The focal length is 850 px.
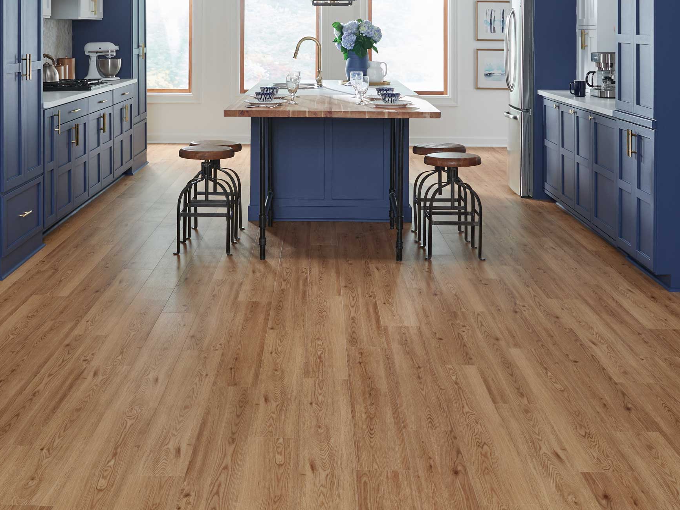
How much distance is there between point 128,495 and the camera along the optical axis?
93.6 inches

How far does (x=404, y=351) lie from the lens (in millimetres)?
3564

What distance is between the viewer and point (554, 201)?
6929mm

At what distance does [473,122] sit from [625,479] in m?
8.15

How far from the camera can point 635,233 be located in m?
4.74

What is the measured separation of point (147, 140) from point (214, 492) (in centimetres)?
721

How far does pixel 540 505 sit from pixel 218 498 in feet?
2.91

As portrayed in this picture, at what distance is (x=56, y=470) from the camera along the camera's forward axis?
8.22 ft

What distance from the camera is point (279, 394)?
3.10 metres

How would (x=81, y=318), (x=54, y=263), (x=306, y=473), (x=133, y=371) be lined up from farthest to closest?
(x=54, y=263) > (x=81, y=318) > (x=133, y=371) > (x=306, y=473)

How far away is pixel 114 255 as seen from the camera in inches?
202

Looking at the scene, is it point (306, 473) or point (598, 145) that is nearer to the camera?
point (306, 473)

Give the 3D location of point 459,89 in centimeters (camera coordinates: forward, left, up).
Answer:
(1018, -143, 198)

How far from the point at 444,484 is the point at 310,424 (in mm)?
565

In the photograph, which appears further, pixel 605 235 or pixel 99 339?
pixel 605 235

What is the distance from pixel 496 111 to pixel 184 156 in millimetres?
5760

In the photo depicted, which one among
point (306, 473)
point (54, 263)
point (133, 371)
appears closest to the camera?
point (306, 473)

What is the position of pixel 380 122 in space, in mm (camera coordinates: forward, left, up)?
(5957, -284, 931)

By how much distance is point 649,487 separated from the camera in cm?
244

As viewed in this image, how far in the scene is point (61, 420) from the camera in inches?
112

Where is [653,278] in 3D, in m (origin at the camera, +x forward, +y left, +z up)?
(4.67, -1.71, -0.13)

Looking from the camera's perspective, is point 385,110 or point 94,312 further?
point 385,110

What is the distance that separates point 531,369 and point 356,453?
1012 mm
